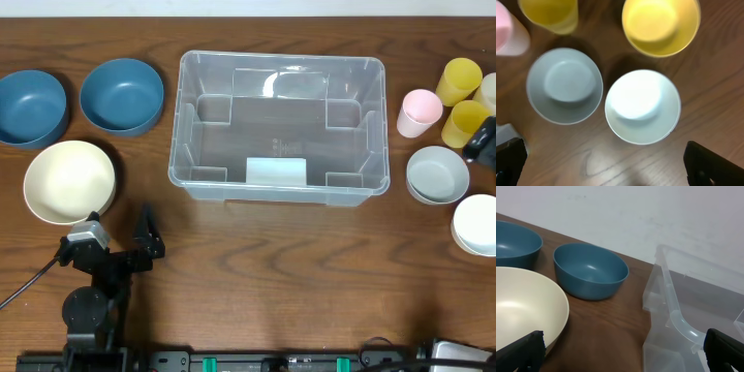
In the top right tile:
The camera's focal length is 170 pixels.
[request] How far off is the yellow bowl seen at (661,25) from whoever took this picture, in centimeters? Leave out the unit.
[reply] 30.7
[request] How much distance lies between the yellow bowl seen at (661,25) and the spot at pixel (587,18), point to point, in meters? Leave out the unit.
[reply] 0.133
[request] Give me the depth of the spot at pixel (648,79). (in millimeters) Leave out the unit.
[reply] 290
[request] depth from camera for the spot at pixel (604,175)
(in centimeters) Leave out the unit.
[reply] 32.0
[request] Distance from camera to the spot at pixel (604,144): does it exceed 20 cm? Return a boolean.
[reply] true
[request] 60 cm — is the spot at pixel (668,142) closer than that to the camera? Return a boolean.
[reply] true
